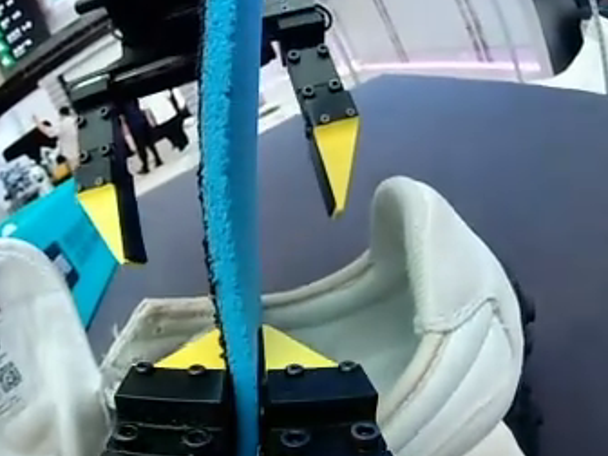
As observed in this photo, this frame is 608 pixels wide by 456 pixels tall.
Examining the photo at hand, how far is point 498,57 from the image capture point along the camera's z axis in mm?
2972

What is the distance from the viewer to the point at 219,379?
8.2 centimetres

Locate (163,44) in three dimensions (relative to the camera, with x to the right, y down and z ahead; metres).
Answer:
(-0.068, -0.090, 0.164)

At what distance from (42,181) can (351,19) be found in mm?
5382

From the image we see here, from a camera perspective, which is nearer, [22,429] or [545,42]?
[22,429]

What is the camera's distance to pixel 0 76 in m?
4.848

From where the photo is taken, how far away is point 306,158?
580 mm

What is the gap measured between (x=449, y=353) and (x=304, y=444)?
4.8cm

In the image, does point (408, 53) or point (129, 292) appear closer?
point (129, 292)

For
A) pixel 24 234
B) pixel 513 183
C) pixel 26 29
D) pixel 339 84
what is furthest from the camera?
pixel 26 29

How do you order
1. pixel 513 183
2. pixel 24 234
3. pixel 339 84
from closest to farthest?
pixel 339 84, pixel 513 183, pixel 24 234

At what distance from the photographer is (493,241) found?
0.247m

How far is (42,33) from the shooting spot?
4.838 m

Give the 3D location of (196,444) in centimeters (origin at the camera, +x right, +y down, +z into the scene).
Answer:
(-1.9, 4.3, 6.5)

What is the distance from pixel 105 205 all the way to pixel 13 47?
24.441 ft

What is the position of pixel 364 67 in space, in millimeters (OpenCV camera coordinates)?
(898, -2194, 4974)

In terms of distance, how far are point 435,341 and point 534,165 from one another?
0.273m

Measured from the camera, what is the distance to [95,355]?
0.320 metres

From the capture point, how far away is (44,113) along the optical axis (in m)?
5.202

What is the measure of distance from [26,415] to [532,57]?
2229mm

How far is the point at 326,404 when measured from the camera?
0.249 ft

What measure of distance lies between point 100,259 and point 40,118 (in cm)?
653.7
